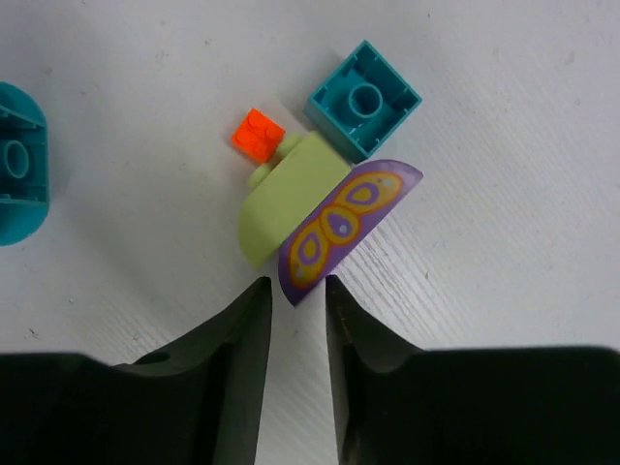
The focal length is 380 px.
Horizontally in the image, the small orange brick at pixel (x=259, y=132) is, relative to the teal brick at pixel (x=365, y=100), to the left.
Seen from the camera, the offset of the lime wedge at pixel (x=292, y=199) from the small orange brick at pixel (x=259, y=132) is 1 inch right, 1 inch down and 1 inch back.
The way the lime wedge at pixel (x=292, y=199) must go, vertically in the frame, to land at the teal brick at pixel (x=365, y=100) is up.
